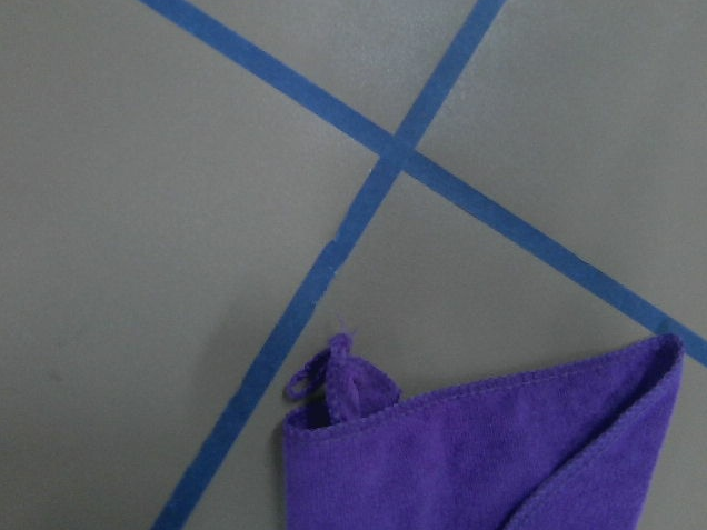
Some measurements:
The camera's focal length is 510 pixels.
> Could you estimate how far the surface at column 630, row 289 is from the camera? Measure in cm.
21.6 centimetres
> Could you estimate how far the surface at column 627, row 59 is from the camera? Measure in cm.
21.8 centimetres
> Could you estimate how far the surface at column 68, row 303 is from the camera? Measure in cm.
18.3 centimetres
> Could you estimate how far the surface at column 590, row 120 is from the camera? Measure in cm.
21.5 centimetres
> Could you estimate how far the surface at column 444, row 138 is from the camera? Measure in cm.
20.5 centimetres
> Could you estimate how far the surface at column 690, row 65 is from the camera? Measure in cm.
22.2 centimetres
